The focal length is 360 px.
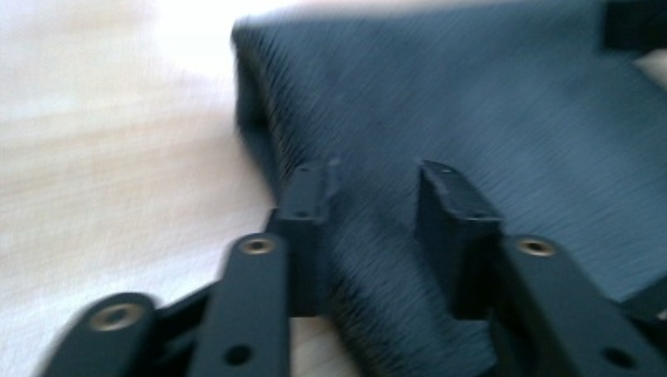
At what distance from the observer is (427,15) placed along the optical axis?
5.74 inches

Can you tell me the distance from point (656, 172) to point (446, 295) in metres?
0.132

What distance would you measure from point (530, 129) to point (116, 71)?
0.173 meters

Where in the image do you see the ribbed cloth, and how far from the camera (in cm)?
[502,111], 14.9 cm

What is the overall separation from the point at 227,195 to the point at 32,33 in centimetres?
11.4

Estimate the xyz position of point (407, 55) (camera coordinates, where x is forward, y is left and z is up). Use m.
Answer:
(0.136, -0.029, 0.051)

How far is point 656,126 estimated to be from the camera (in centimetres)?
16.3

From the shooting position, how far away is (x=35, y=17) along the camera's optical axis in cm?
15.6

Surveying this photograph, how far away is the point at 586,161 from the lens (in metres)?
0.144

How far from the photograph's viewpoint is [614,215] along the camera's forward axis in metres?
0.128

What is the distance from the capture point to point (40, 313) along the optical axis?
103mm

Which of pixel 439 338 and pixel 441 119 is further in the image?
pixel 441 119

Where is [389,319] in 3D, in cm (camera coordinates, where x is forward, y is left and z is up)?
(9.2, -1.4, -3.4)

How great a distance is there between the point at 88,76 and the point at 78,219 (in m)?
0.064

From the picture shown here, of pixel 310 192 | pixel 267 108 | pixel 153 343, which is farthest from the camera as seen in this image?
pixel 267 108

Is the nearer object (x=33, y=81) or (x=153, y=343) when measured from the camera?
(x=153, y=343)

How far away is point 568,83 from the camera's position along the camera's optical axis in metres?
0.165

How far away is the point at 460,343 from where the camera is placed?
0.298 ft
